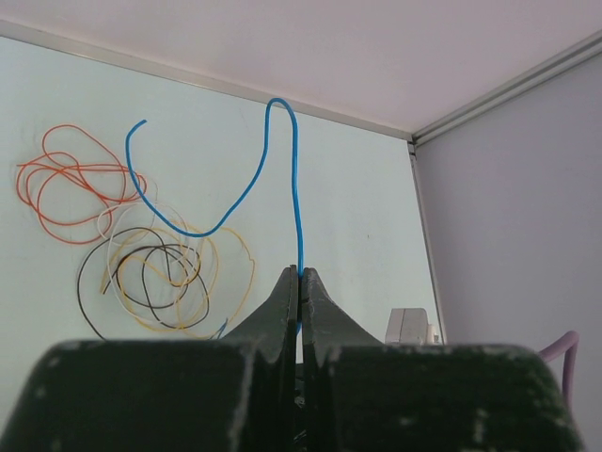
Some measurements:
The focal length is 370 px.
Estimate the real-world distance between pixel (372,131) and pixel (430,145). In meters, please.
approximately 0.186m
How long would a straight line from pixel (198,312) to pixel (330,170) be in meters?
approximately 0.363m
Is pixel (330,170) or is pixel (430,145) the farther one from the camera?
pixel (430,145)
Give me the range from the camera to pixel (101,206). In meters, please.
approximately 0.466m
